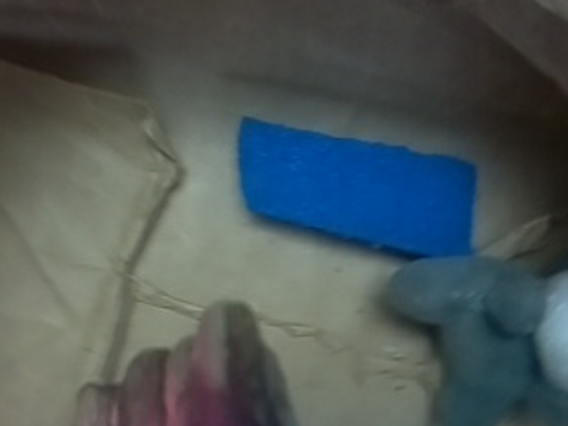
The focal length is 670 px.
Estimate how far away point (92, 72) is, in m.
0.21
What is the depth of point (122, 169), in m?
0.21
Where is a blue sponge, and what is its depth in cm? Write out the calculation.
Position in the image: (396, 199)
Edge pixels: (240, 170), (472, 213)
Apparent size = √((472 - 240)² + (213 - 170)²) = 236 px
Actual size ≈ 6.7 cm
Depth = focal length × actual size / apparent size = 670 × 6.7 / 236 = 19.0 cm
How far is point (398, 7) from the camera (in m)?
0.17
